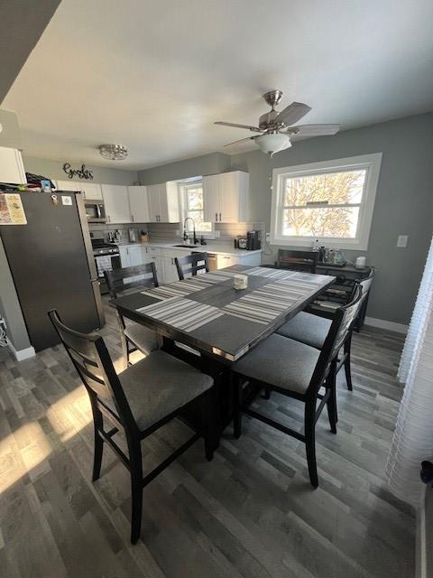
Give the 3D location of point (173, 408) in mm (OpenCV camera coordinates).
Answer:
(-209, 584, 1121)

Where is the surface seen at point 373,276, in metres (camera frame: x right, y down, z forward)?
(2.02, -0.16, 2.95)

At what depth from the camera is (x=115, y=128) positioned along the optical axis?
262 cm

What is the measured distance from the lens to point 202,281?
6.73 ft

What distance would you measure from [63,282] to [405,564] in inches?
131

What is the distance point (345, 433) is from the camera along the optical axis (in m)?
1.56

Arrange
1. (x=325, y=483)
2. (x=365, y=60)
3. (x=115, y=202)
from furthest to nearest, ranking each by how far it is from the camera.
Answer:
1. (x=115, y=202)
2. (x=365, y=60)
3. (x=325, y=483)

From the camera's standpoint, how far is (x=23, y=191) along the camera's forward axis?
225 centimetres

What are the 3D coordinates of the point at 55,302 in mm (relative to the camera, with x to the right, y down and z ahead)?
(-1847, 160, 2633)

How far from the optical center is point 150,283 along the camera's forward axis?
2135 millimetres

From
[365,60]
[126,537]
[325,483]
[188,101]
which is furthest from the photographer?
[188,101]

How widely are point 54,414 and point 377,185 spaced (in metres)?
3.98

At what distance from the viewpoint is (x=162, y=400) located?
1.11 metres

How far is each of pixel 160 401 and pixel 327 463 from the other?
110 centimetres

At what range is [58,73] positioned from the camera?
160 cm

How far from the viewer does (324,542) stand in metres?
1.04

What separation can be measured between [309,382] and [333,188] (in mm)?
2890

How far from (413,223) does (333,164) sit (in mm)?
1186

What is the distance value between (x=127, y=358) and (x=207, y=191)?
3.09 meters

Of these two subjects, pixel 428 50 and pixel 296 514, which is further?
pixel 428 50

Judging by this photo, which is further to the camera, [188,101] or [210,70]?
[188,101]

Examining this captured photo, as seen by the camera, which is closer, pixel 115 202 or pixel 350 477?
pixel 350 477

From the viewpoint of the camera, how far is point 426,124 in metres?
2.37
